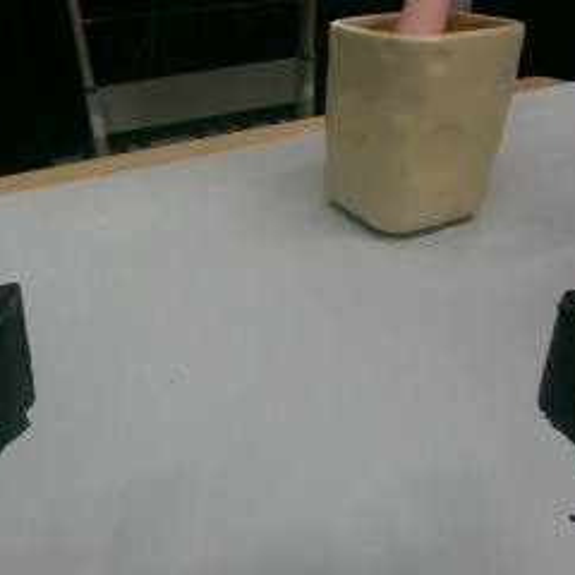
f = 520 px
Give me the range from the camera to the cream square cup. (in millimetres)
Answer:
258
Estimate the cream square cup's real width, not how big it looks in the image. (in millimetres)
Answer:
98
